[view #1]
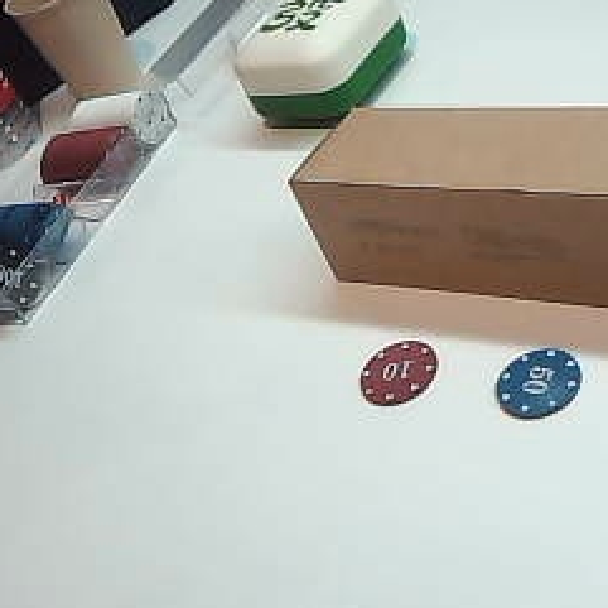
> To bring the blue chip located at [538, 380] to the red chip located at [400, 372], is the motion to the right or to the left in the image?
Left
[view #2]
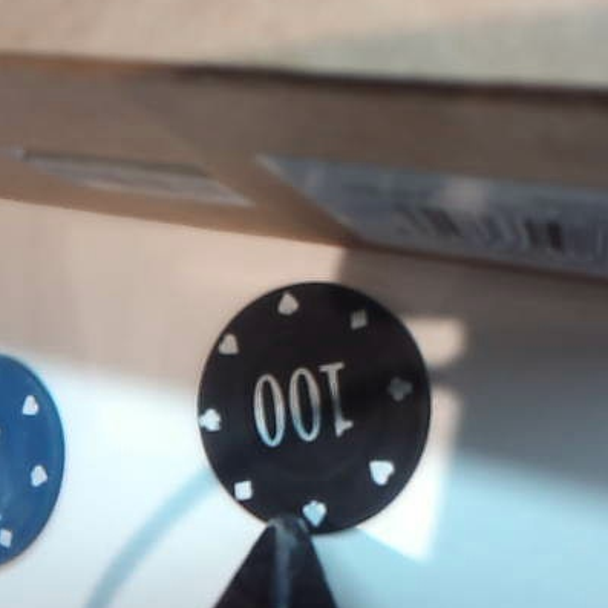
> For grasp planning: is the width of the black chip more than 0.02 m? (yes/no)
Yes
